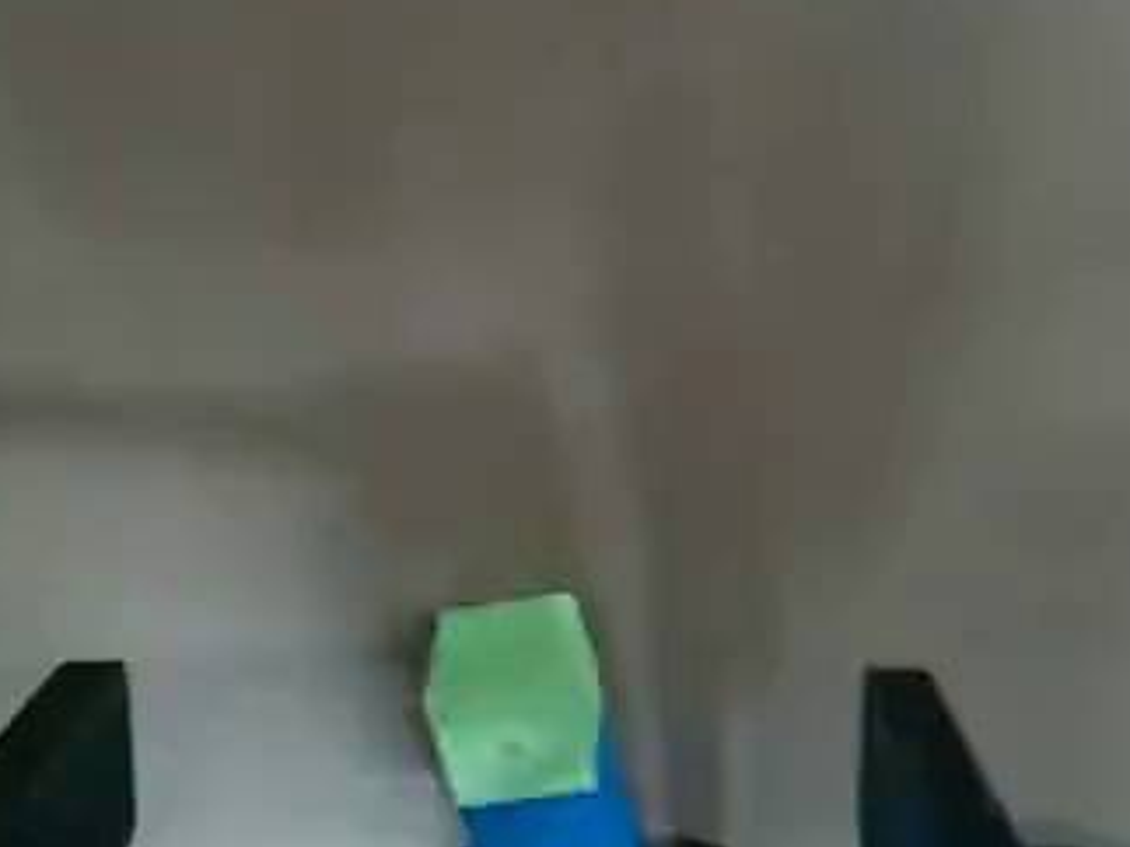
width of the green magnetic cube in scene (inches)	0.9
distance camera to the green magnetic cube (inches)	6.7
